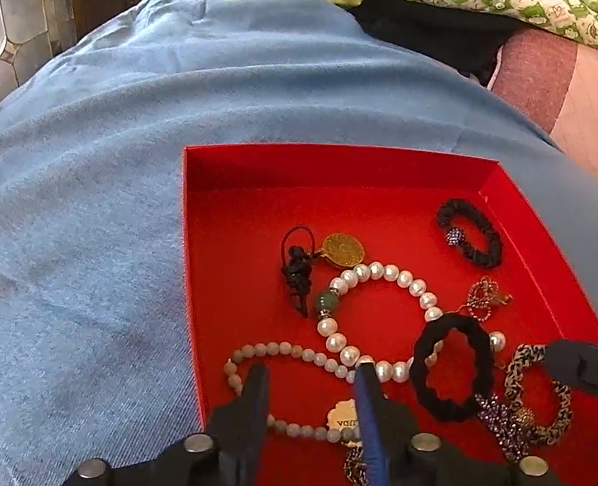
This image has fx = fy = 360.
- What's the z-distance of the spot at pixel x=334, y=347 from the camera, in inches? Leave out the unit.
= 6.2
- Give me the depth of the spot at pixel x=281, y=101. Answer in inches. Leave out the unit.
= 11.7
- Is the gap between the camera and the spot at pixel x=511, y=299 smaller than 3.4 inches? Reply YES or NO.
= NO.
